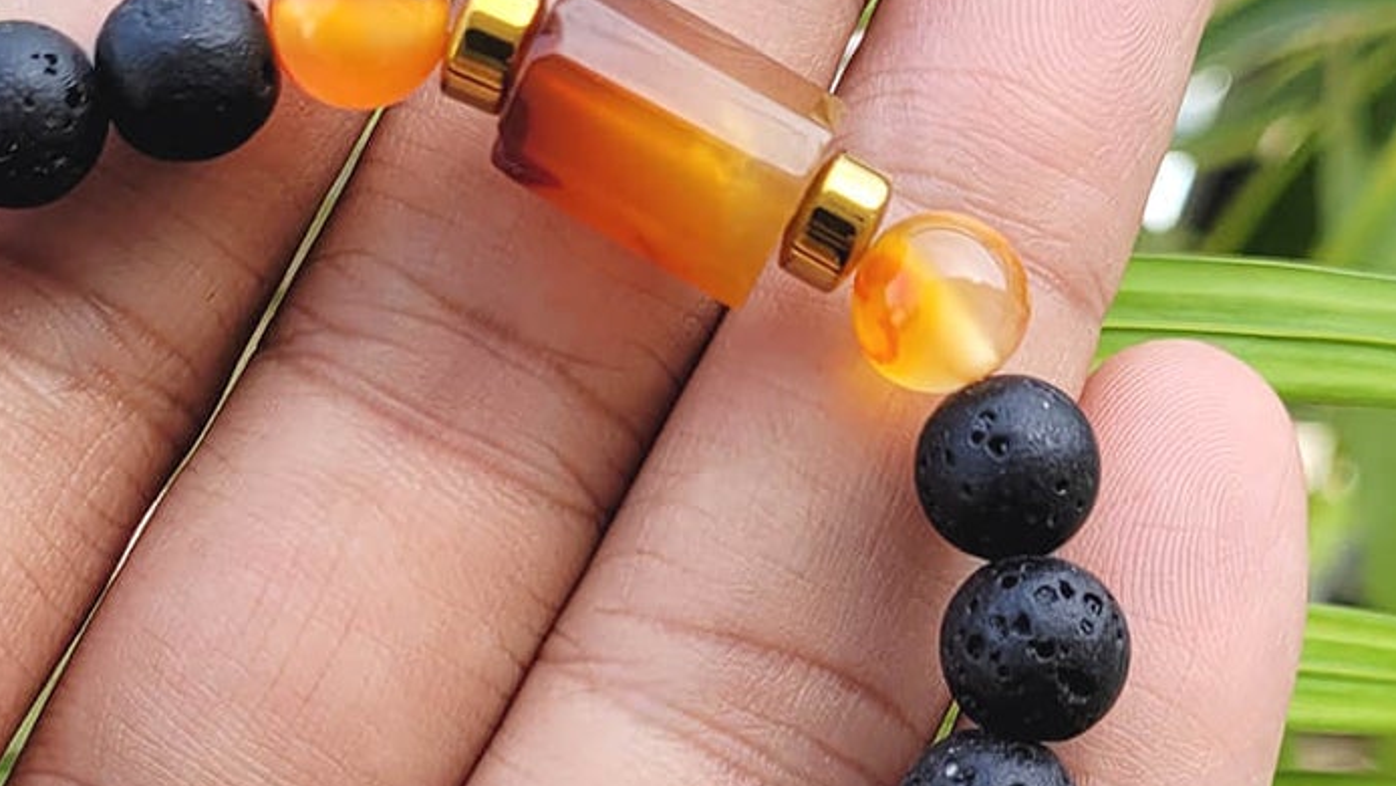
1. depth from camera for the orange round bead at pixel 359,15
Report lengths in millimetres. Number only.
178
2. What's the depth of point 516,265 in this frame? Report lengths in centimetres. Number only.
18.3
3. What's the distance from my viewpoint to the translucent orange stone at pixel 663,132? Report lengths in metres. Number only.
0.174
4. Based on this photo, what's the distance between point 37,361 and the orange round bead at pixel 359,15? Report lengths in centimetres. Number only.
2.1
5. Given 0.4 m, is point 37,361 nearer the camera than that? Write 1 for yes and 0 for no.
1
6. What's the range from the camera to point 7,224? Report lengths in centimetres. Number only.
18.5
